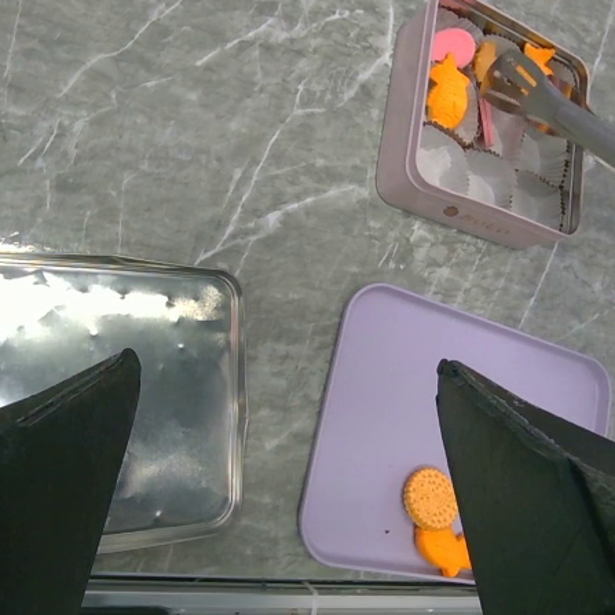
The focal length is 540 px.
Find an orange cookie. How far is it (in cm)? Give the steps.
Pixel: (429, 500)
Opposite edges: (424, 468), (434, 529)
Size in pixels = sqrt((434 - 424)^2 + (529 - 468)^2) = 62 px
True size: about 4.6 cm
Depth = focal length * true size / size in pixels = 540 * 4.6 / 62 = 40.1 cm
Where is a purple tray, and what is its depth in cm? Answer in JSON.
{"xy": [379, 435], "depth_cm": 43.3}
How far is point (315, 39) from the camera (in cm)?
45.2
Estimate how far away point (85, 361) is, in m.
0.352
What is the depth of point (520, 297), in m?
0.515
